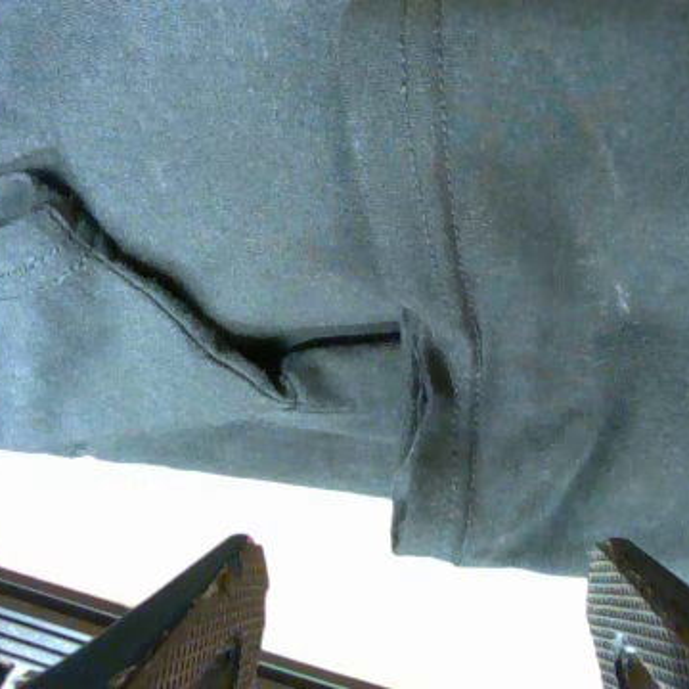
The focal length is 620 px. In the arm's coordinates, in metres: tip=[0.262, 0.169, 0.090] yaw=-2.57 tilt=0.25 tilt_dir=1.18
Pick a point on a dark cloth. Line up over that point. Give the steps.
Dark cloth: pixel (565, 266)
Where the gripper would land: (486, 332)
Error right in the picture ≈ 0.017 m
Error up in the picture ≈ 0.019 m
Picture right, in the arm's axes = (cos(yaw), sin(yaw)) = (cos(-2.57), sin(-2.57)) = (-0.841, -0.541)
Picture up, in the arm's axes = (-sin(yaw), cos(yaw)) = (0.541, -0.841)
Move = error right × picture right + error up × picture up = 0.017 × (-0.841, -0.541) + 0.019 × (0.541, -0.841) = (-0.004, -0.025) m
Goal = tip + move = (0.262, 0.169) + (-0.004, -0.025) = (0.258, 0.144) m
Distance to move = √((-0.004)² + (-0.025)²) = 0.025 m
Lined up already (within 0.02 m)? 0.025 ≥ 0.02, so no
